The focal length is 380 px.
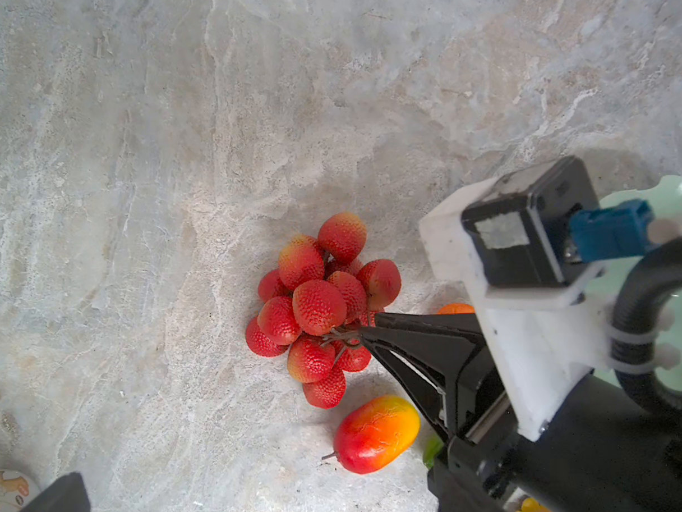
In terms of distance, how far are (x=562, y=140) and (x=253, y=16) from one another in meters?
0.345

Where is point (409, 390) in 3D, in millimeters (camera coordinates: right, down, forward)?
(38, 77, 239)

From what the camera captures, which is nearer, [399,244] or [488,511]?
[488,511]

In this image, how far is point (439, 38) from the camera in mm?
431

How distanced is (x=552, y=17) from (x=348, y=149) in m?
0.279

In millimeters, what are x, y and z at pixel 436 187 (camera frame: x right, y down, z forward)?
(89, -62, 408)

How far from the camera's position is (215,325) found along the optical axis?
1.054ft

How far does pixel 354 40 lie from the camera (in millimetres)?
400

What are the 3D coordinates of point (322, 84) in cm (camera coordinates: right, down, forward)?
(-2.2, -15.7, 38.3)

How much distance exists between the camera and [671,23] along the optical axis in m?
0.531

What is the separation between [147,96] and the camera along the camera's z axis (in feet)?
1.074

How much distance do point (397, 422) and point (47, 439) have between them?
0.960 ft

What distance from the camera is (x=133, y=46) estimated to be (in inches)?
12.96

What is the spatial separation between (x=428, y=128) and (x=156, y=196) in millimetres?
276

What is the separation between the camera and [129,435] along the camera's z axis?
0.287m

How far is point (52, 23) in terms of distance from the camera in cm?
31.0

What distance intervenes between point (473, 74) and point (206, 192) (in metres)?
0.303

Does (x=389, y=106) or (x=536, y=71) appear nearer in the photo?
(x=389, y=106)

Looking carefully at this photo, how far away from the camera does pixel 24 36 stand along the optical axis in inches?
11.85

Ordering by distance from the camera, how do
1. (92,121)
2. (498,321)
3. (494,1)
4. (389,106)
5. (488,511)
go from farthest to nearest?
(494,1) > (389,106) > (92,121) > (498,321) > (488,511)

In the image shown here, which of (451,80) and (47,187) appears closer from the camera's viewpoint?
(47,187)

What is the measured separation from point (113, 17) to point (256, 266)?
257 mm

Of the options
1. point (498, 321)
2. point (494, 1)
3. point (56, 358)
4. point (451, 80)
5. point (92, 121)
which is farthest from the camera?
point (494, 1)
